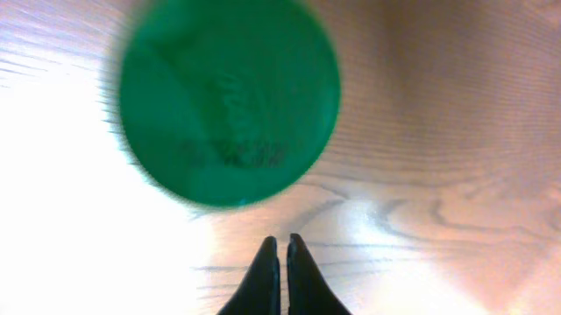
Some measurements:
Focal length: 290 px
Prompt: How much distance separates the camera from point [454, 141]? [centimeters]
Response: 27

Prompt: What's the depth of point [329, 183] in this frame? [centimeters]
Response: 22

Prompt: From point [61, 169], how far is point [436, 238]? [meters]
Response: 0.36

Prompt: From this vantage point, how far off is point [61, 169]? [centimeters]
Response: 14

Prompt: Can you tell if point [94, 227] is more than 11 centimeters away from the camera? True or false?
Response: True.

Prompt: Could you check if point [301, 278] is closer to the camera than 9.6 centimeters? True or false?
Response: True.

